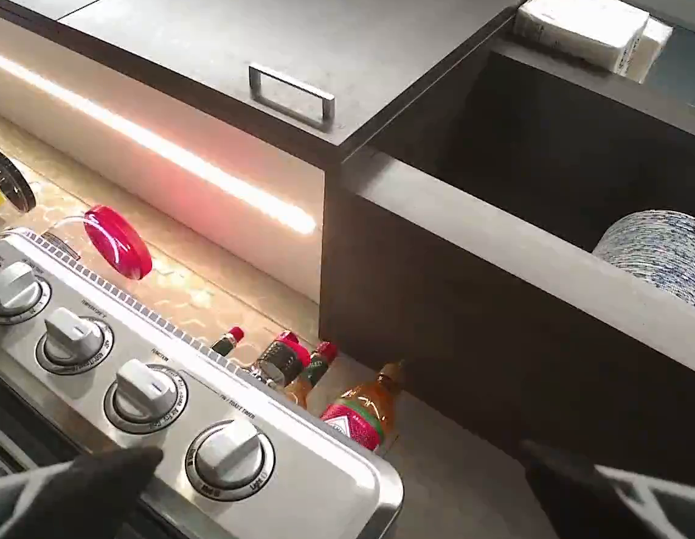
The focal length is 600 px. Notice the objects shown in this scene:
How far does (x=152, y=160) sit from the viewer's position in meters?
0.911

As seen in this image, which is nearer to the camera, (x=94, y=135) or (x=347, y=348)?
(x=347, y=348)

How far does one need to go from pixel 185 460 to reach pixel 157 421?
0.031 metres

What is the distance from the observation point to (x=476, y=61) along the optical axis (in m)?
0.809

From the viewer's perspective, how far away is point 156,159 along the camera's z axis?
35.31 inches

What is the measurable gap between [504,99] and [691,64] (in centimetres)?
102.5

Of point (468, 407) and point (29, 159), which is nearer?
point (468, 407)

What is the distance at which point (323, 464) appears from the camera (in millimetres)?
336

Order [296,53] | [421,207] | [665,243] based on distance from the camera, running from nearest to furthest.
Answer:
[421,207] → [665,243] → [296,53]

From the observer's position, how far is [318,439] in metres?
0.348

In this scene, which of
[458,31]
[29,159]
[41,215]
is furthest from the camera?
[29,159]

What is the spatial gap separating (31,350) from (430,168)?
24.19 inches

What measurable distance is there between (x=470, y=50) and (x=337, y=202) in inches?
12.06

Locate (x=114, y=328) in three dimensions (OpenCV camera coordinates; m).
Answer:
(-0.160, 0.040, 0.398)

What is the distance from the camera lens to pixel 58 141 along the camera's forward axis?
108.1 centimetres

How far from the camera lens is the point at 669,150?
0.776m

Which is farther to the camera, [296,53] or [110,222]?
[110,222]

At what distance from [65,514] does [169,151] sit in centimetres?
83.7

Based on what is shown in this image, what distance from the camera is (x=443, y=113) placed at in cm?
79.4

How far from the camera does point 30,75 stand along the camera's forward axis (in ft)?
3.171

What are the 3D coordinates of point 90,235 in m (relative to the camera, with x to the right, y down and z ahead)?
(-0.362, -0.051, 0.816)

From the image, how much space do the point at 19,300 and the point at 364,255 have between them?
1.221 feet

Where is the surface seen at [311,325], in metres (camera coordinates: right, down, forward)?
(-0.054, 0.081, 0.871)
